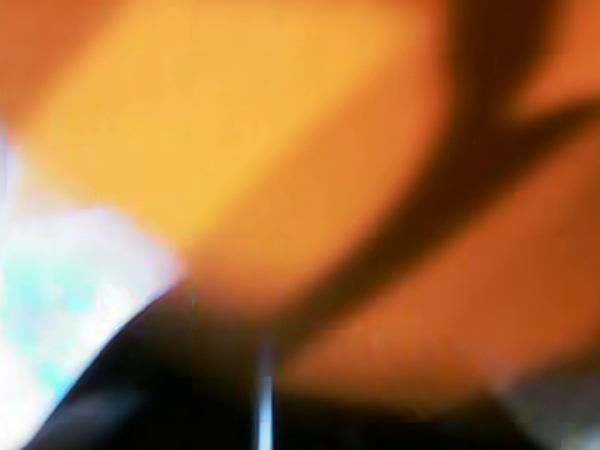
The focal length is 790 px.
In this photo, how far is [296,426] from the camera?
0.093 meters

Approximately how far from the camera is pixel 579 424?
0.469 ft

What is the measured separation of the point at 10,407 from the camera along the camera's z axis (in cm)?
22.1

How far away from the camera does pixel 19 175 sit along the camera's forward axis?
15.8 centimetres

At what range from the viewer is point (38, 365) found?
203 millimetres

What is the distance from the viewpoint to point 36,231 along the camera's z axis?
16.8 cm
